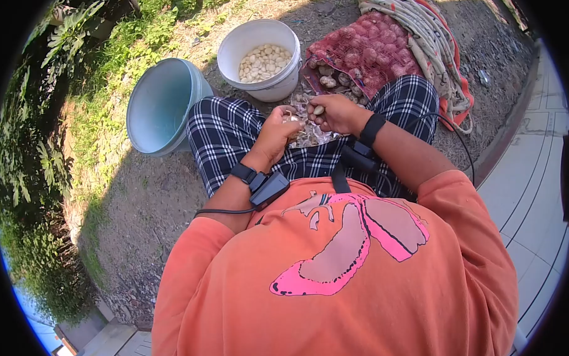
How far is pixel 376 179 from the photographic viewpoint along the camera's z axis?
32.7 cm

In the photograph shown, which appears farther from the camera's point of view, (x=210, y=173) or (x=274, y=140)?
(x=210, y=173)

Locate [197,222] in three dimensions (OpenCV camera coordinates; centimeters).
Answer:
(-13.8, 7.1, 27.6)

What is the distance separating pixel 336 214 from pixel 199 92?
1.490 ft

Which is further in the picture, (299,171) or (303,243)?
(299,171)

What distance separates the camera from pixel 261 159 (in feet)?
1.064

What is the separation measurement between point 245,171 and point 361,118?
0.219m

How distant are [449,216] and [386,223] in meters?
0.106

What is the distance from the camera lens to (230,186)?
0.312 metres

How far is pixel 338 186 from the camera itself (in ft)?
0.970

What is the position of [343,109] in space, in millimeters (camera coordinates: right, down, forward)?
(104, -120, 314)

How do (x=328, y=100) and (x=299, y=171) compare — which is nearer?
(x=328, y=100)

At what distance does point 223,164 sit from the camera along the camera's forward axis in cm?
35.3

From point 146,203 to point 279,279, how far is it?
1057 millimetres

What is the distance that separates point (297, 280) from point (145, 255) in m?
1.250

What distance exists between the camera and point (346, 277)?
0.165 meters

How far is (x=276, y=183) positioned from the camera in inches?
12.15

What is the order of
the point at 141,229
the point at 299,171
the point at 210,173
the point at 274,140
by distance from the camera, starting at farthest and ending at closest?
the point at 141,229
the point at 299,171
the point at 210,173
the point at 274,140

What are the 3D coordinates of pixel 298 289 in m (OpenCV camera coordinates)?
(0.012, 0.096, 0.145)

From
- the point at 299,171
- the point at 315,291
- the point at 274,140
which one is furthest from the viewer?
the point at 299,171

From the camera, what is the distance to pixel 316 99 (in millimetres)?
345

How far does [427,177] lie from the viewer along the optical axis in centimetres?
23.4

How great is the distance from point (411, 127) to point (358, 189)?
16.3 cm
